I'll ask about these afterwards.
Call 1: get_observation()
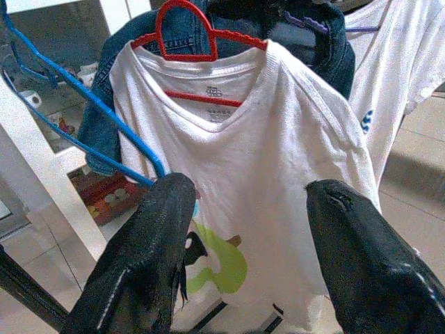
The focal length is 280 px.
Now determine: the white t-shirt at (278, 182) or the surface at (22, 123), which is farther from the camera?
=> the surface at (22, 123)
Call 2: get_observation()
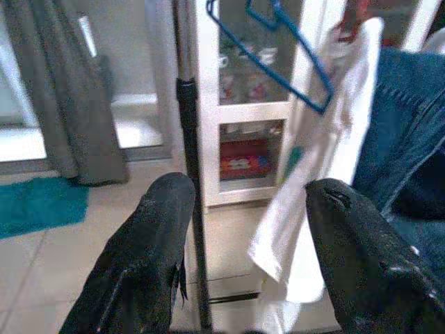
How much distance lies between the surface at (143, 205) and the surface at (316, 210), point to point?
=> ~5.3cm
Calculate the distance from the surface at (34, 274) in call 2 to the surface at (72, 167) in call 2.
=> ~43.7cm
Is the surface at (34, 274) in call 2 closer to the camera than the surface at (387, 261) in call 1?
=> nope
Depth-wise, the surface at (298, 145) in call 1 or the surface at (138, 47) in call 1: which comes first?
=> the surface at (298, 145) in call 1
